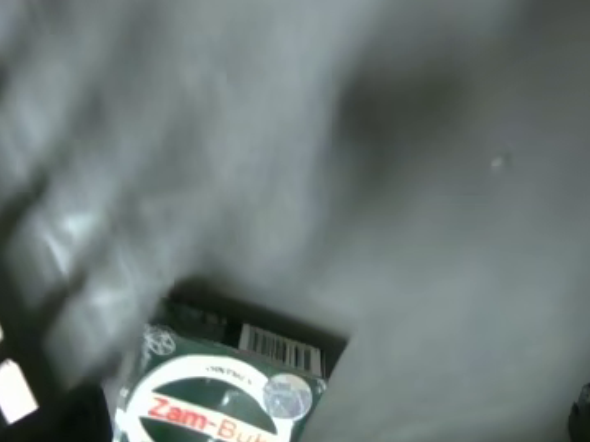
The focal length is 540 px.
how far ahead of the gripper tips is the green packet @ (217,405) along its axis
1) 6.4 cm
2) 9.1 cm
1
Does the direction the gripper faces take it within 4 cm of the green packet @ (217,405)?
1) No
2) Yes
1
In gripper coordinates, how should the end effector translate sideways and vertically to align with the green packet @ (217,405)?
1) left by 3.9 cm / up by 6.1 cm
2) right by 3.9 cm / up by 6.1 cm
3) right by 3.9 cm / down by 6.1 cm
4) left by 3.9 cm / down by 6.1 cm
4
